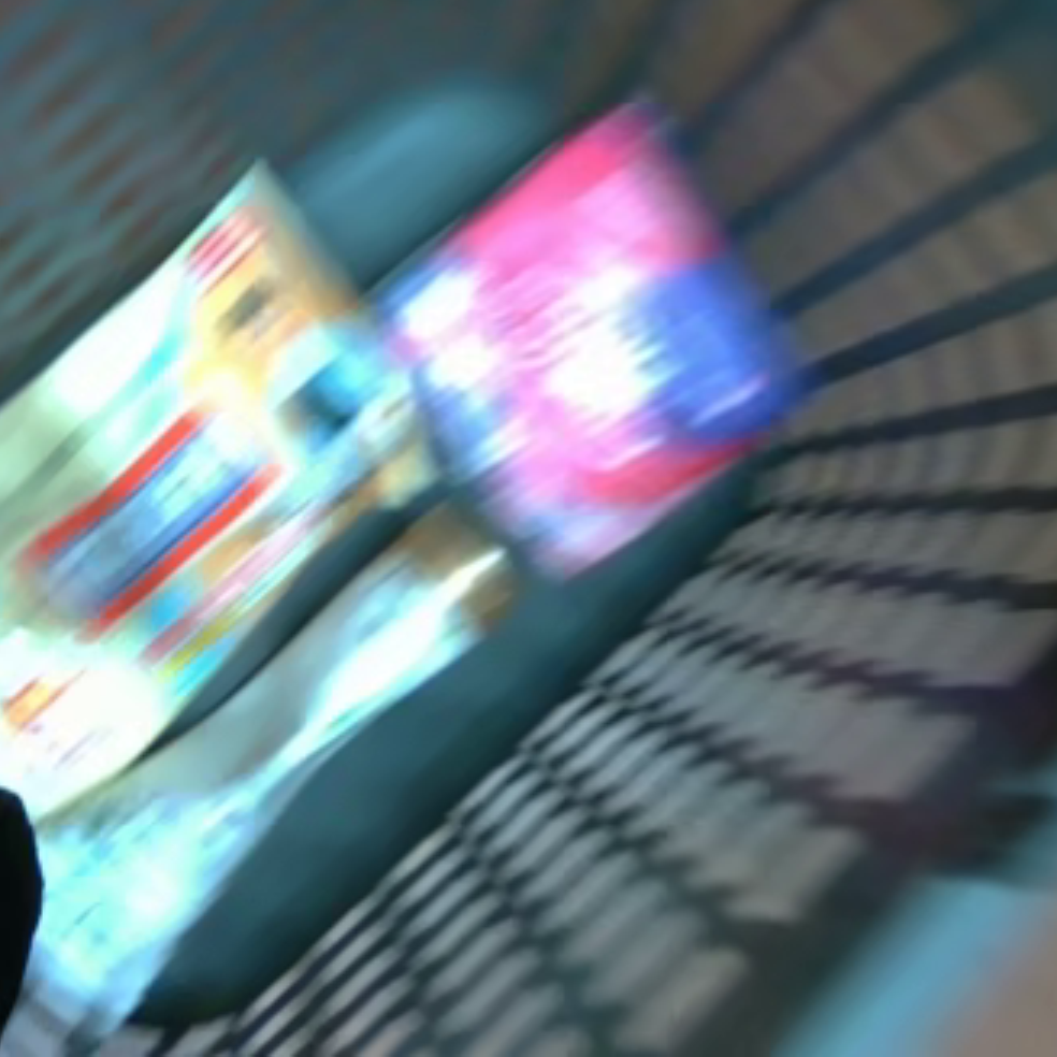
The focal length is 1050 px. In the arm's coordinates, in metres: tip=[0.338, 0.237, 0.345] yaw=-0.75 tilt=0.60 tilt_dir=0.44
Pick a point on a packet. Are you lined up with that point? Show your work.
Packet: pixel (37, 594)
Spot straight below the gripper: (366, 648)
Error right in the picture: about -0.110 m
Error up in the picture: about 0.017 m
Picture right, in the arm's axes = (cos(yaw), sin(yaw)) = (cos(-0.75), sin(-0.75)) = (0.732, -0.682)
Picture up, in the arm's axes = (-sin(yaw), cos(yaw)) = (0.682, 0.732)
Move = error right * picture right + error up * picture up = -0.110 * (0.732, -0.682) + 0.017 * (0.682, 0.732) = (-0.069, 0.087) m
Goal = tip + move = (0.338, 0.237) + (-0.069, 0.087) = (0.269, 0.324) m
Distance to move = sqrt((-0.069)^2 + 0.087^2) = 0.111 m
Lined up (within 0.02 m)? 0.111 >= 0.02, so no
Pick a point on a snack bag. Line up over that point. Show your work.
Snack bag: pixel (588, 343)
Spot straight below the gripper: (366, 648)
Error right in the picture: about 0.074 m
Error up in the picture: about 0.110 m
Picture right, in the arm's axes = (cos(yaw), sin(yaw)) = (cos(-0.75), sin(-0.75)) = (0.732, -0.682)
Picture up, in the arm's axes = (-sin(yaw), cos(yaw)) = (0.682, 0.732)
Move = error right * picture right + error up * picture up = 0.074 * (0.732, -0.682) + 0.110 * (0.682, 0.732) = (0.129, 0.030) m
Goal = tip + move = (0.338, 0.237) + (0.129, 0.030) = (0.467, 0.267) m
Distance to move = sqrt(0.129^2 + 0.030^2) = 0.132 m
Lined up before the move (within 0.02 m)? 0.132 >= 0.02, so no
